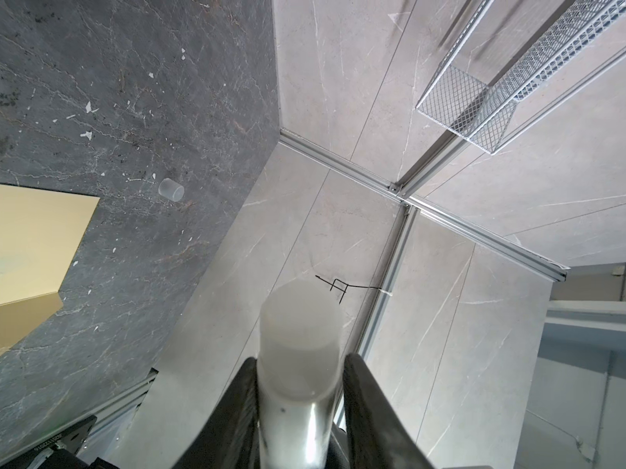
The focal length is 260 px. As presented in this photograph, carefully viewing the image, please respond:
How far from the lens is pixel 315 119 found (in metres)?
0.717

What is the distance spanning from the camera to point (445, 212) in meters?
0.828

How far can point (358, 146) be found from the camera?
73.7 centimetres

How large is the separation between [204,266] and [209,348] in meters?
0.218

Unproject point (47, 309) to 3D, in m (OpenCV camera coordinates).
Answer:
(-0.276, 0.072, 0.264)

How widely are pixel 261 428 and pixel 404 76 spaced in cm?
55.7

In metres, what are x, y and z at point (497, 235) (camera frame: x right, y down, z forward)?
(0.560, 0.001, 0.822)

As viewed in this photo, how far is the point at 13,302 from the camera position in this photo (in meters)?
0.243

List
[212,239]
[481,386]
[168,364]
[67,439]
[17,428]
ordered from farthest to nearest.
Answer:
[481,386] → [168,364] → [212,239] → [67,439] → [17,428]

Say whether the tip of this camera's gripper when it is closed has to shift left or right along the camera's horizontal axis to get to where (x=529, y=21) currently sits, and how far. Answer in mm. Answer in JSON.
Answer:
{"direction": "right", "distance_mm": 289}

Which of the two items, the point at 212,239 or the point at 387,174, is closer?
the point at 212,239

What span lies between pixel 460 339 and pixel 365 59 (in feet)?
2.390

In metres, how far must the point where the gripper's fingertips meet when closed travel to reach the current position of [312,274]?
0.690

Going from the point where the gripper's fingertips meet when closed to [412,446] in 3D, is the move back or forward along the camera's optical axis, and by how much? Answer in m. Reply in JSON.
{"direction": "back", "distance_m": 0.036}

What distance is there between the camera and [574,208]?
0.595 m

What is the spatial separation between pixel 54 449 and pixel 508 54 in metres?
0.868

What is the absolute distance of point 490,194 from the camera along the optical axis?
0.670m

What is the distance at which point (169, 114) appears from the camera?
32.2 centimetres

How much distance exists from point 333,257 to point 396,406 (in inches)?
15.90

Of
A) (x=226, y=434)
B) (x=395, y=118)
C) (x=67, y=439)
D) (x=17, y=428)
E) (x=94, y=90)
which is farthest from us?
(x=395, y=118)

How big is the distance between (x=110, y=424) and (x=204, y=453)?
2.373 feet

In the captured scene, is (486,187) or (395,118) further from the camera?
(486,187)

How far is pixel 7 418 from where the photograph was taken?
30.0cm

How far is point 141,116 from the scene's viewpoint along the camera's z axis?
0.930 feet

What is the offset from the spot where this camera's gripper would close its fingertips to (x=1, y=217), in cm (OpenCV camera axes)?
(-24.8, -5.9, 10.5)

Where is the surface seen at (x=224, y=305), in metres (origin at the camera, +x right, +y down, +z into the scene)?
(-0.253, 0.187, 0.744)

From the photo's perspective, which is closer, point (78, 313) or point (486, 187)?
point (78, 313)
